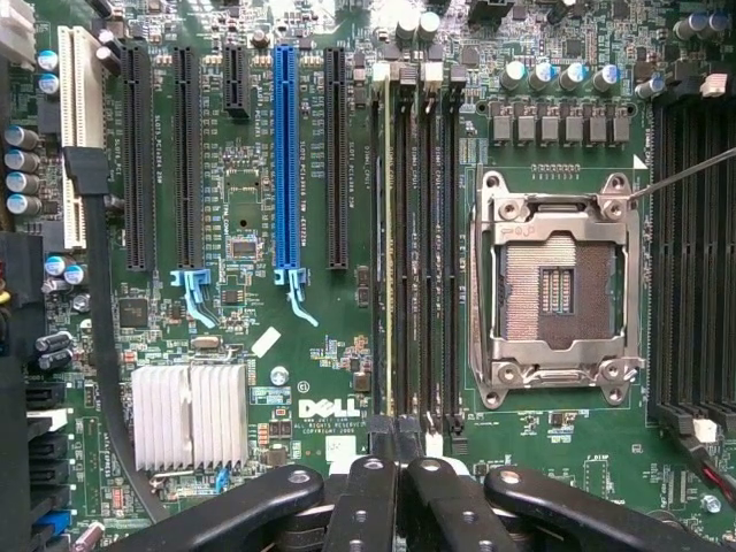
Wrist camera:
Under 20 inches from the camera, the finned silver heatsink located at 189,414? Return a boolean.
true
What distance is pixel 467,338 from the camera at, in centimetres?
The range from the camera to pixel 467,338 is 19.6 centimetres.
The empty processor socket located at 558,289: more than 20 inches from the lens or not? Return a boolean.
false
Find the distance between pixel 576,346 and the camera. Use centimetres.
The depth of pixel 576,346 is 19.5 centimetres.
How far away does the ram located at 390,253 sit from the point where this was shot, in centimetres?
The range from the camera to the ram located at 390,253 is 18.6 centimetres.
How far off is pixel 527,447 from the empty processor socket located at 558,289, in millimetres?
distance from the empty processor socket located at 558,289 to pixel 527,447 is roughly 72 millimetres
